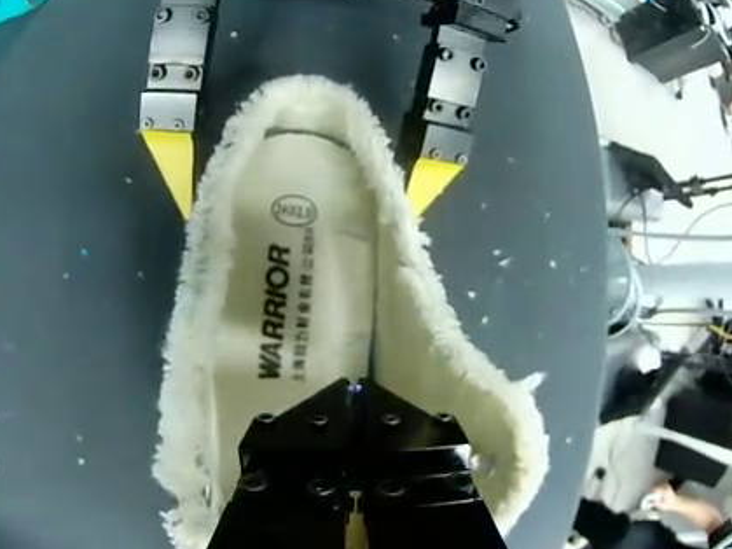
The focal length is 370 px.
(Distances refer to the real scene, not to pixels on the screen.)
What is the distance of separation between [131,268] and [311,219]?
8.2 cm

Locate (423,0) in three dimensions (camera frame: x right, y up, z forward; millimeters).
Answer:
(38, 168, 182)

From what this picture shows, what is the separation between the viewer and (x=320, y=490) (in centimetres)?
6.8

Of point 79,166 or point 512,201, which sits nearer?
point 79,166

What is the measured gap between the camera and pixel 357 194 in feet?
0.439

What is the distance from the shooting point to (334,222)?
0.134 meters

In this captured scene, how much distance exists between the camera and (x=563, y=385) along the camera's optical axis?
8.46 inches

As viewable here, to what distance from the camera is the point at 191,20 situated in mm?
90

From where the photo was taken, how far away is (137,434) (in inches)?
5.28

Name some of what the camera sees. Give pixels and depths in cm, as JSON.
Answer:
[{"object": "insole", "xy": [310, 313], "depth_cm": 13.2}]

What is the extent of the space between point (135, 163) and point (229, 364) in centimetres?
9.7

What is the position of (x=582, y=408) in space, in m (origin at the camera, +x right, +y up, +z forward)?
(0.158, -0.100, 0.224)

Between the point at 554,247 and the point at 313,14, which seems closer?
the point at 313,14

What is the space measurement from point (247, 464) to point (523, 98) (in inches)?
9.49

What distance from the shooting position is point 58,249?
122 millimetres

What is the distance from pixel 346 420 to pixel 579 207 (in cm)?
21.6

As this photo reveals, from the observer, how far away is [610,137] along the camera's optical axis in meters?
1.340

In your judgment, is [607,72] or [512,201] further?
[607,72]
